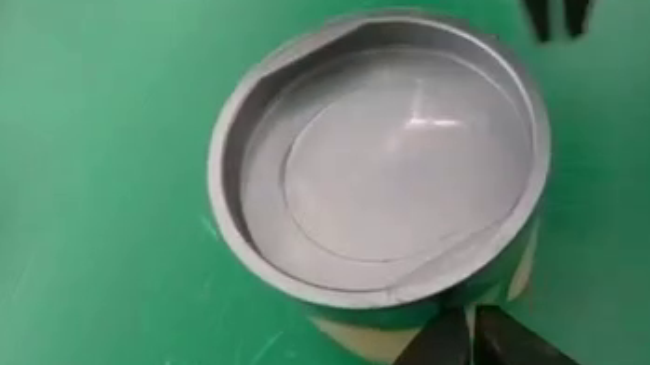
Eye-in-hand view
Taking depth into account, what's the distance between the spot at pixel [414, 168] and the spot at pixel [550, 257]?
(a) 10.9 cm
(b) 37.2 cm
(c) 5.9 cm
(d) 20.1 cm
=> (c) 5.9 cm
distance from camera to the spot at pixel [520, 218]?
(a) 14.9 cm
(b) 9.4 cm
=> (b) 9.4 cm
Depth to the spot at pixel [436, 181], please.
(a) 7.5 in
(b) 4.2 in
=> (b) 4.2 in
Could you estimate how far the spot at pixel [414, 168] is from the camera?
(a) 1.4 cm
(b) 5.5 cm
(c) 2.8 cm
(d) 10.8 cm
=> (d) 10.8 cm
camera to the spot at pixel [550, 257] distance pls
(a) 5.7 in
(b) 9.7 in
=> (a) 5.7 in
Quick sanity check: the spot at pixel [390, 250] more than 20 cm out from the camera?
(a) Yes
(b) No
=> (b) No
